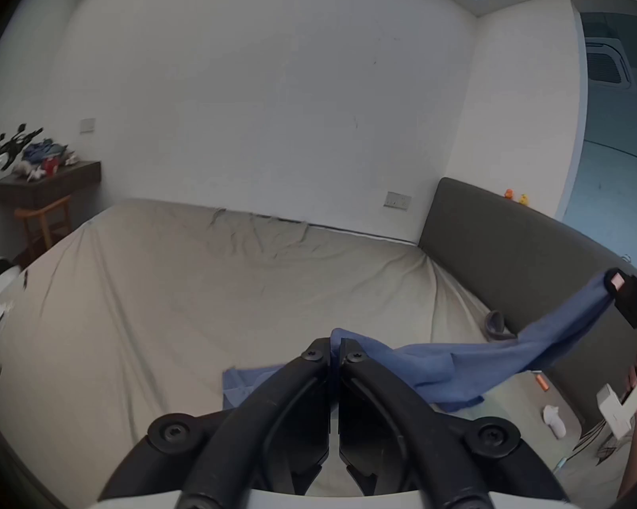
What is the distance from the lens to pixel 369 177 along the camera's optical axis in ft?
4.120

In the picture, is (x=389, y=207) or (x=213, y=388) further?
(x=389, y=207)

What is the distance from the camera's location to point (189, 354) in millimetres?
437

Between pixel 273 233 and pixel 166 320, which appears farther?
pixel 273 233

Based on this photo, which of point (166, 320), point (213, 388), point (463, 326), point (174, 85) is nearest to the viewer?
point (213, 388)

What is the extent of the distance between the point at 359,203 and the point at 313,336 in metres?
0.945

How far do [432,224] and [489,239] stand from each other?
492 mm

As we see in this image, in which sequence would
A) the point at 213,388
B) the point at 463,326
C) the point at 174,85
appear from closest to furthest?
the point at 213,388
the point at 463,326
the point at 174,85

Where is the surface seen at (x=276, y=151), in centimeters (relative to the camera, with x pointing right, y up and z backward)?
(-23.5, 55.6, -113.5)

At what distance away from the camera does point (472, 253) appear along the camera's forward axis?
960mm

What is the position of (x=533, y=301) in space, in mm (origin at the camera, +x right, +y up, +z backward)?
(817, -198, -591)

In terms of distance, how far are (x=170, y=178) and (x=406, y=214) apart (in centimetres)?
150.2

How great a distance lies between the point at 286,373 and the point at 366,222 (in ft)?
4.489

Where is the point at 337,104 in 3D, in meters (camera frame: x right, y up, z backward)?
(0.088, 0.814, -1.041)

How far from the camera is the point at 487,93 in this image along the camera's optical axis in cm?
84.7

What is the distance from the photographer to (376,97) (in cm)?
103.2

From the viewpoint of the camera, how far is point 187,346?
45.3 cm

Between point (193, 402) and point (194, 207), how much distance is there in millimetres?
1116

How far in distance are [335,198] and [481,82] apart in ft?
4.067

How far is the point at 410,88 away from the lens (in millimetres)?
1005

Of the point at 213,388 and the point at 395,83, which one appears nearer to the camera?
the point at 213,388

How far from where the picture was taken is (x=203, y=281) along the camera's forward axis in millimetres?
675

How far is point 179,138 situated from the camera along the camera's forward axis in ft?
3.346
